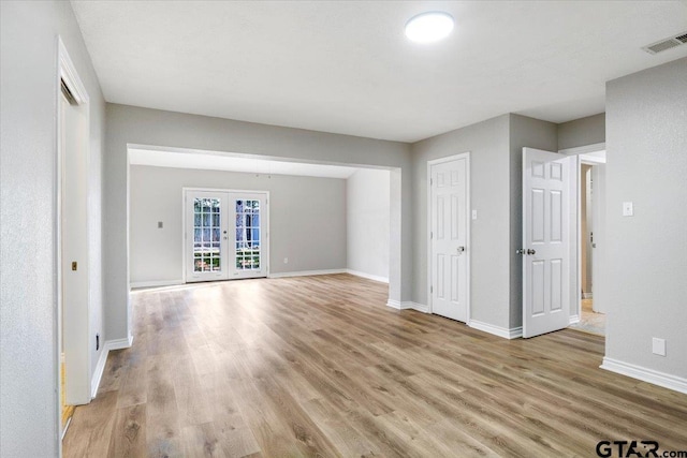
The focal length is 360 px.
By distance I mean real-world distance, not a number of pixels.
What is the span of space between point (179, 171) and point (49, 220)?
6701 mm

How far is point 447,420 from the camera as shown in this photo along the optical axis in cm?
226

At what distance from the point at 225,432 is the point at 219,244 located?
21.4 feet

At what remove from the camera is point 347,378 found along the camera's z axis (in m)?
2.92

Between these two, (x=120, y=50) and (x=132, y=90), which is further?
(x=132, y=90)

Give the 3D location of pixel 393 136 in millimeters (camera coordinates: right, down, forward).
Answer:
(713, -1318, 5117)

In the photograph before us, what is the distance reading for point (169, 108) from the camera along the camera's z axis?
3846 mm

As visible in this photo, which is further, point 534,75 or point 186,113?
point 186,113

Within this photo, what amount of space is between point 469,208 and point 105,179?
4063 millimetres

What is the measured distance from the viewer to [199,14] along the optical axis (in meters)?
2.17

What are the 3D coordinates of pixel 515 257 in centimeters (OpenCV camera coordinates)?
(194, 33, 404)

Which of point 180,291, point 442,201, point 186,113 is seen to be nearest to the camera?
point 186,113

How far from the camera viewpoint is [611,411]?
7.80 feet

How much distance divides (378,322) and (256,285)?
367 cm

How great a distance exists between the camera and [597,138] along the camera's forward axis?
4016 millimetres

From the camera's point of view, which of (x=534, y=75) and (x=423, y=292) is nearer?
(x=534, y=75)

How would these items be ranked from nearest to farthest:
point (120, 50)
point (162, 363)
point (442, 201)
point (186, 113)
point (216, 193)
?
point (120, 50), point (162, 363), point (186, 113), point (442, 201), point (216, 193)

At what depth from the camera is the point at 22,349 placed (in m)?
1.27

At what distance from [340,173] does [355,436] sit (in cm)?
766

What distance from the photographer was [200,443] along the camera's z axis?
6.68 ft

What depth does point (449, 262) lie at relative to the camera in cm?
484

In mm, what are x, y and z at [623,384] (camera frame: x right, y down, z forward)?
(2183, 1215, 2797)

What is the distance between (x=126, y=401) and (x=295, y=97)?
114 inches
